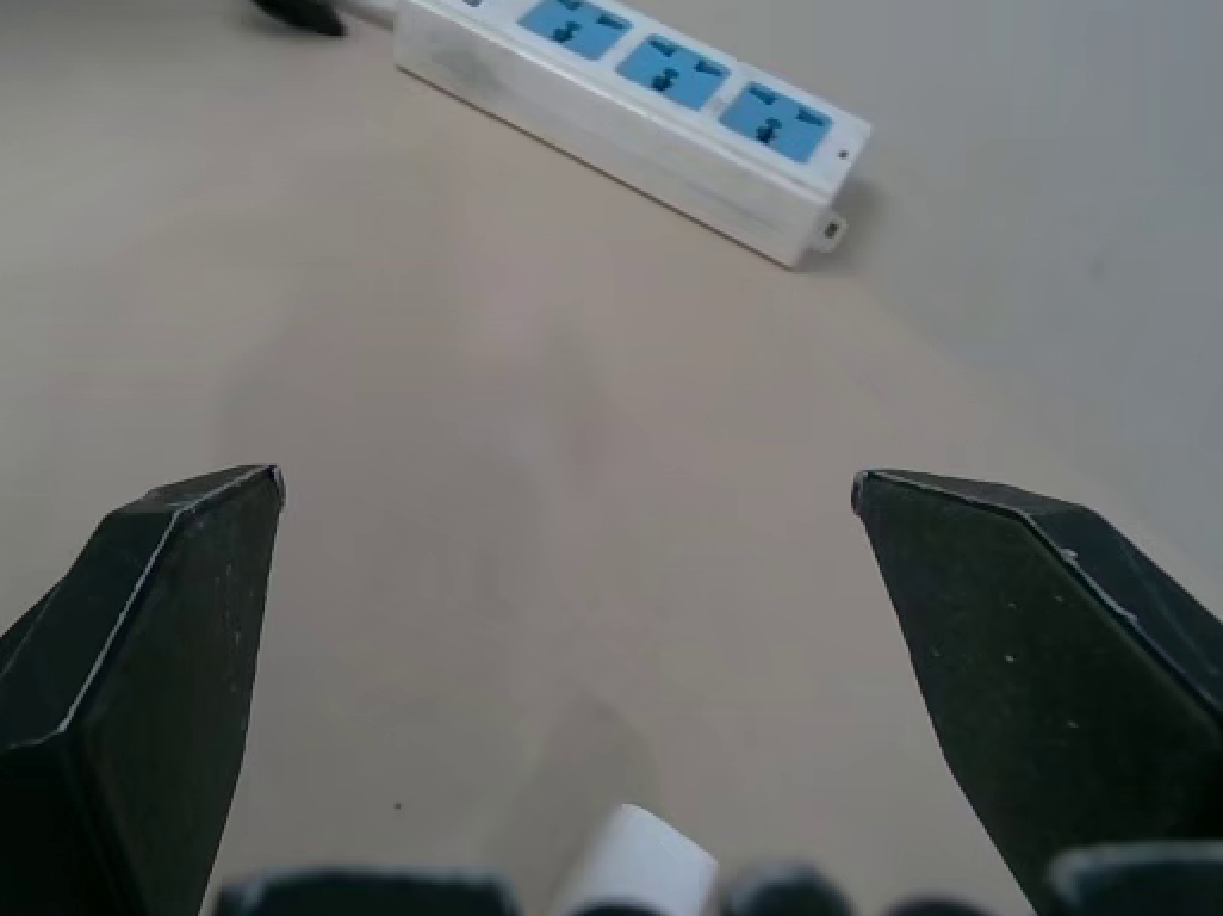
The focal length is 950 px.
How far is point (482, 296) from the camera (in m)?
0.307
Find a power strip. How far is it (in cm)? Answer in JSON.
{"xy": [702, 130], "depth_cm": 31.6}
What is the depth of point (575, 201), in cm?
34.1
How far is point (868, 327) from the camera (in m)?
0.323
